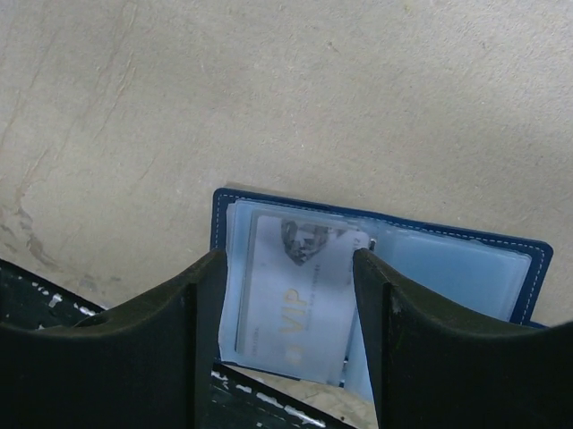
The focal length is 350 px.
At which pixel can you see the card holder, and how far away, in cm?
[448,261], 16.0 cm

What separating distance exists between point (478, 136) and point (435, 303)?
0.322 feet

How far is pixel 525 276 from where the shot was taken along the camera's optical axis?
0.526ft

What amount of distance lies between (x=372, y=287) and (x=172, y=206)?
121 millimetres

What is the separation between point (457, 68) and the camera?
14.7cm

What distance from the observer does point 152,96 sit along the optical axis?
0.574 ft

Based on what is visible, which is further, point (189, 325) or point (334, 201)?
point (334, 201)

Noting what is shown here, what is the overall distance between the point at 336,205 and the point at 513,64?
0.310 feet

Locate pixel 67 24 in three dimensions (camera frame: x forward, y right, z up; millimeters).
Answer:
(173, -112, 97)

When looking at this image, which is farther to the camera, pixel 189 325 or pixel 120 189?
pixel 120 189

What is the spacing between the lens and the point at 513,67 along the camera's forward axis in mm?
143

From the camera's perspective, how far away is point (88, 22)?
0.560 feet

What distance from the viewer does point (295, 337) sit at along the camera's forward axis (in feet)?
0.613

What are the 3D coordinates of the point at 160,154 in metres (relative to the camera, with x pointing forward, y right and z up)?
(0.183, -0.069, 0.034)

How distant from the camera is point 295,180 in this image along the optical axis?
17.3cm

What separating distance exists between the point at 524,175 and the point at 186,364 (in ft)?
0.507

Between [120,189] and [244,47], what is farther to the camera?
[120,189]

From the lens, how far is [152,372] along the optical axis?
2.79 inches
